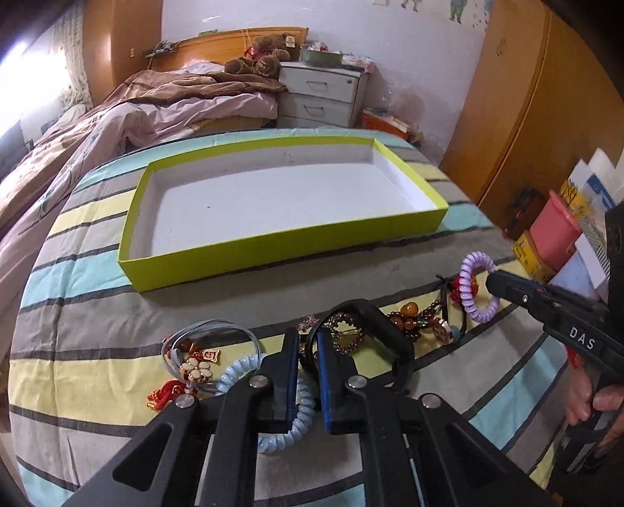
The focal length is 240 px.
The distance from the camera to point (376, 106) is 117 cm.
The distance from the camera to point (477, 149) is 77 cm.
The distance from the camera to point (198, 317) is 14 cm.
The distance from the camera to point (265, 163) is 25 cm.
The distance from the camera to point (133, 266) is 12 cm.
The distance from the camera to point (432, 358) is 14 cm.
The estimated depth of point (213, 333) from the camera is 14 cm.
